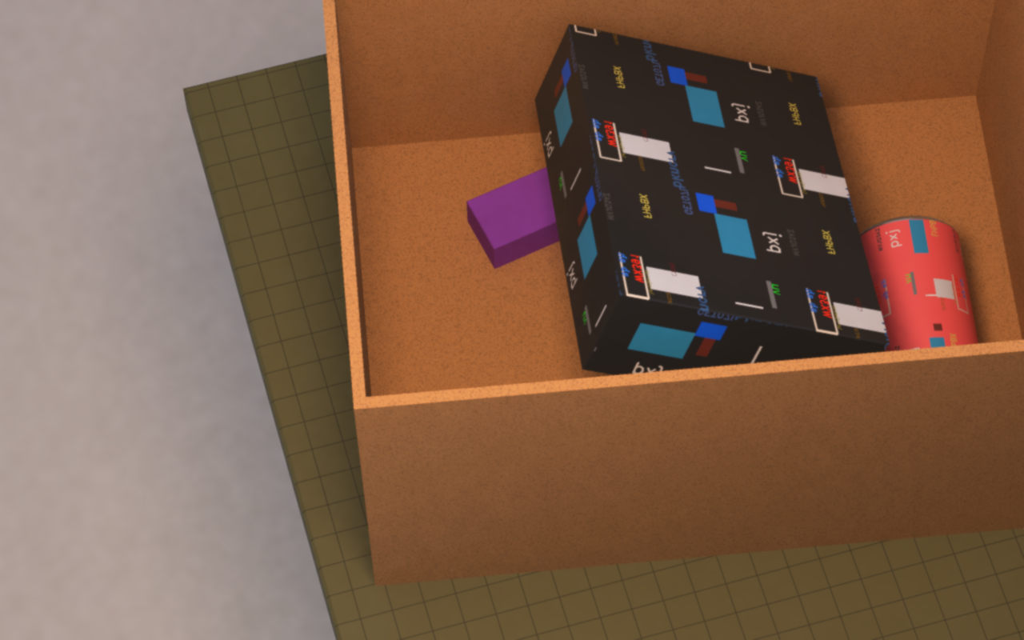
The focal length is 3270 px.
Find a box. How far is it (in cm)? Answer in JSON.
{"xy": [699, 210], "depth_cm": 180.3}
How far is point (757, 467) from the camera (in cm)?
178.3
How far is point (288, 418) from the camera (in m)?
1.93
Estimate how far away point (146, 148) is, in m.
2.95
